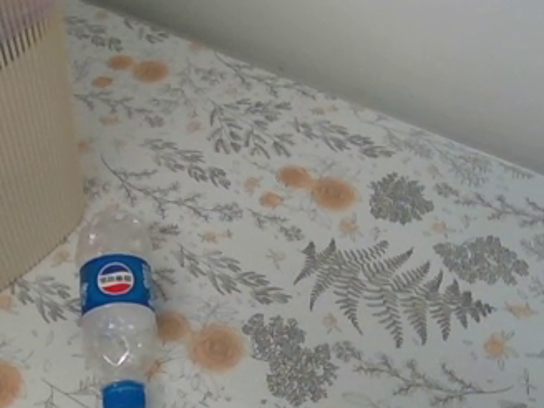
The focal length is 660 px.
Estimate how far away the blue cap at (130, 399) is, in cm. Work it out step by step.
Real span ≈ 2.9 cm
Edges: (103, 399), (145, 399)
Apparent span = 145 - 103 = 42 px
Distance = focal length * real span / apparent span = 660 * 2.9 / 42 = 45.6 cm
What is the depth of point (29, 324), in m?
0.528
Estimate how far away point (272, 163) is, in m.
0.632
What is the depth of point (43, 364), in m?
0.504
